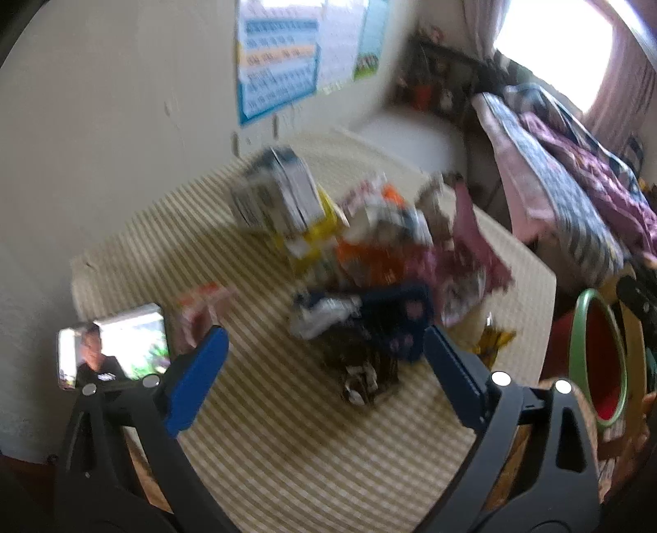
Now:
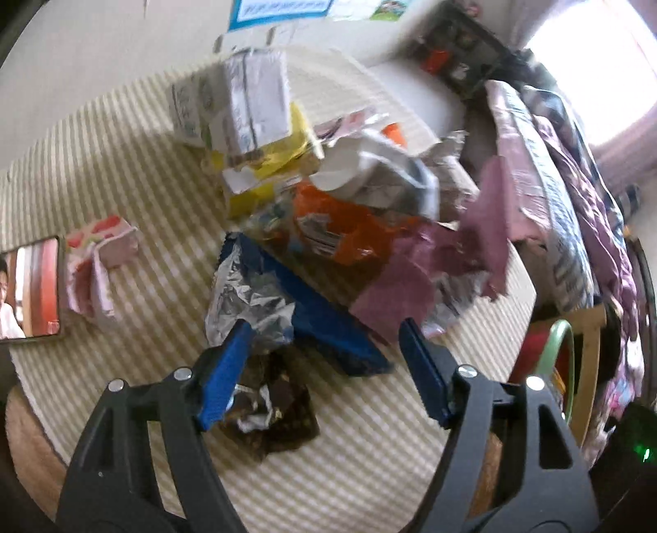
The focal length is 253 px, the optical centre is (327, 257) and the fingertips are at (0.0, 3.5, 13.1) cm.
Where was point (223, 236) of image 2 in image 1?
[293, 290]
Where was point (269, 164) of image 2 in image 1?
[316, 235]
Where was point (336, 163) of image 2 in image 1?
[356, 226]
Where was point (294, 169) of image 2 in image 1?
[332, 237]
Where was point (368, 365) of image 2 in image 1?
[416, 355]
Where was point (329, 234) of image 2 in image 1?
[363, 271]
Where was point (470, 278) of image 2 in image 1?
[473, 277]
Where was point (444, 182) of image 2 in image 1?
[435, 216]
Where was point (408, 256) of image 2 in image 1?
[415, 271]
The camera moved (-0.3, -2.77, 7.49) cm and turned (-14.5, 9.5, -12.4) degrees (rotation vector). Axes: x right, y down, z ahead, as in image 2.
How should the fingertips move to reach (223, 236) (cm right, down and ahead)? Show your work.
In image 1: (293, 290)
Lens distortion: too large to triangulate
Depth ≈ 16.2 cm
Right of the camera ≈ -7.0 cm
Down from the camera ≈ -1.4 cm
From the fingertips = (right, down, depth) - fingertips = (-7.0, -1.4, 16.2) - (0.0, 3.5, 13.1) = (-7.0, -4.9, 3.1) cm
Would the fingertips close on that exact spot? no
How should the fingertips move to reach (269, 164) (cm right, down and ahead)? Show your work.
In image 1: (316, 235)
Lens distortion: too large to triangulate
Depth ≈ 14.3 cm
Right of the camera ≈ -3.5 cm
Down from the camera ≈ -5.6 cm
From the fingertips = (right, down, depth) - fingertips = (-3.5, -5.6, 14.3) - (0.0, 3.5, 13.1) = (-3.5, -9.1, 1.2) cm
Would the fingertips close on that exact spot? no
